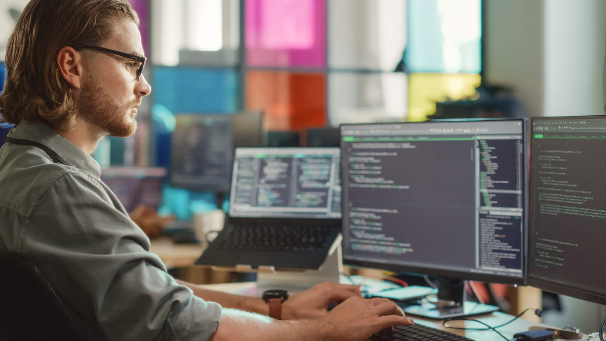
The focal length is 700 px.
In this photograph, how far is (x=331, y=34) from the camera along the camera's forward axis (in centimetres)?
510

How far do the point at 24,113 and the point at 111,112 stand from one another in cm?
16

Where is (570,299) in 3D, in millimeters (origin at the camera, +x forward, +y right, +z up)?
(4023, 1551, -749)

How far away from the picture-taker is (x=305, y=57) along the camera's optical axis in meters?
5.03

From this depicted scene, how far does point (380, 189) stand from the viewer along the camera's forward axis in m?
1.82

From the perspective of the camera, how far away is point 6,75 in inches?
55.6

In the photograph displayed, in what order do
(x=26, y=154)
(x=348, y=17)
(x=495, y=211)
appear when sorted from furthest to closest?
(x=348, y=17) > (x=495, y=211) > (x=26, y=154)

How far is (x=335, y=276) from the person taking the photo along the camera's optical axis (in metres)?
2.07

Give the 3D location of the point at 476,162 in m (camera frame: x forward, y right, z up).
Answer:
(1.63, 0.40, 0.02)

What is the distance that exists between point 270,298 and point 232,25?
11.2 ft

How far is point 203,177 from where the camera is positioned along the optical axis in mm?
3598

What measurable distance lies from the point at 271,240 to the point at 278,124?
2895 millimetres

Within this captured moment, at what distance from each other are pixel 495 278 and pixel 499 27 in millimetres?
3528

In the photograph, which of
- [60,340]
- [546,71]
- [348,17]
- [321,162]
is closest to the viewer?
[60,340]

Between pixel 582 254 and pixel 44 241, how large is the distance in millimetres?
998

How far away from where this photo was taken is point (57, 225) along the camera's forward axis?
3.69 ft

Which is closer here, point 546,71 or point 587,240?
point 587,240

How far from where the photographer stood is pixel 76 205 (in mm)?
1141

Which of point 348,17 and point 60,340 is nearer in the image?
point 60,340

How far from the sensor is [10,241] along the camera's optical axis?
114 cm

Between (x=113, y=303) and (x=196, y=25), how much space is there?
393cm

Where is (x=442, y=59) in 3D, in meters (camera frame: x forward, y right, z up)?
(5.24, 1.04, 0.83)

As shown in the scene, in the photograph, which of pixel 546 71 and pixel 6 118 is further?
pixel 546 71
